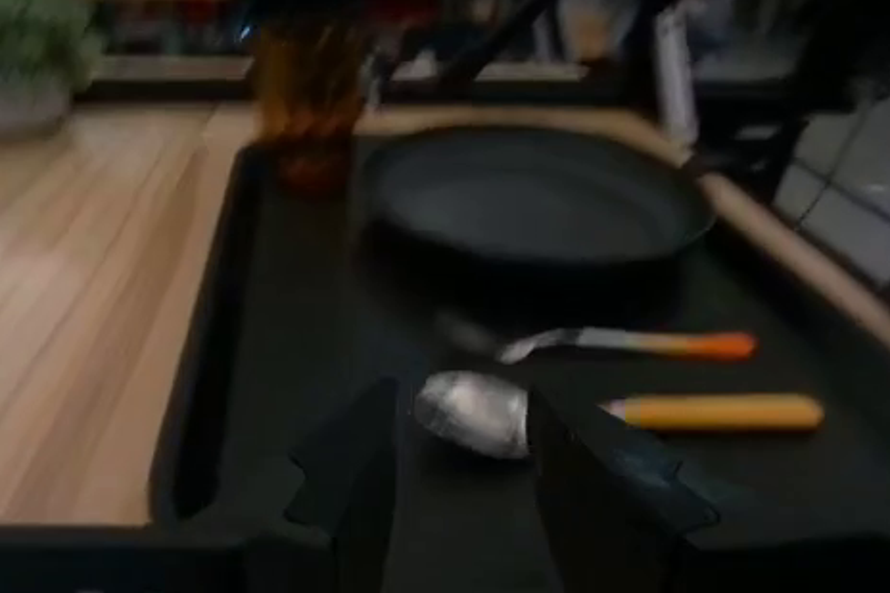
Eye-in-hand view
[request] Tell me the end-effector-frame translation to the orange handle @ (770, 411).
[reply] right by 15.7 cm, down by 9.1 cm, forward by 16.1 cm
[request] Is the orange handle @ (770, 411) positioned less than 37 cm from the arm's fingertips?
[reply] yes
